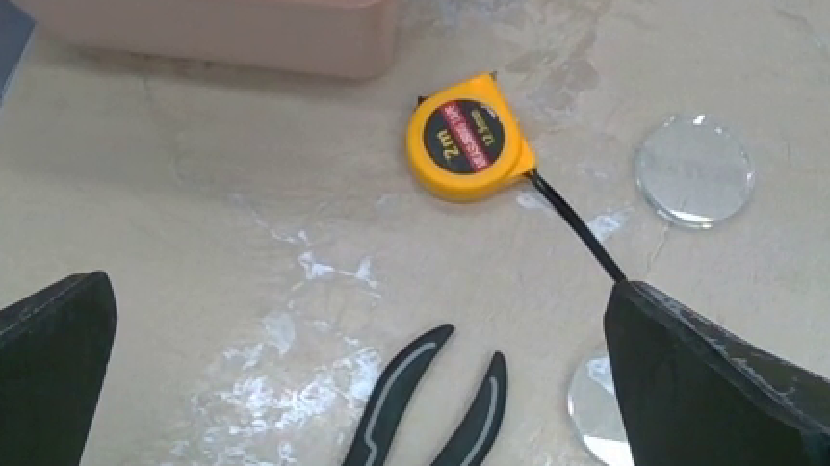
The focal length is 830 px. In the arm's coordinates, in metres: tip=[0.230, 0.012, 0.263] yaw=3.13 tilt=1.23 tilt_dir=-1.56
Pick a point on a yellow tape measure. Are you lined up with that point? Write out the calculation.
Yellow tape measure: pixel (470, 153)
Where the gripper would land if it went straight down: (410, 417)
Gap right in the image ≈ 0.031 m
Gap up in the image ≈ 0.123 m
Image right, in the arm's axes = (cos(yaw), sin(yaw)) = (cos(3.13), sin(3.13)) = (-1.000, 0.012)
Image up, in the arm's axes = (-sin(yaw), cos(yaw)) = (-0.012, -1.000)
Move = gap right · image right + gap up · image up = 0.031 · (-1.000, 0.012) + 0.123 · (-0.012, -1.000) = (-0.032, -0.123) m
New position = tip + move = (0.230, 0.012) + (-0.032, -0.123) = (0.198, -0.111) m
Length of the move = √((-0.032)² + (-0.123)²) = 0.127 m
Lined up (within 0.02 m)? 0.127 ≥ 0.02, so no
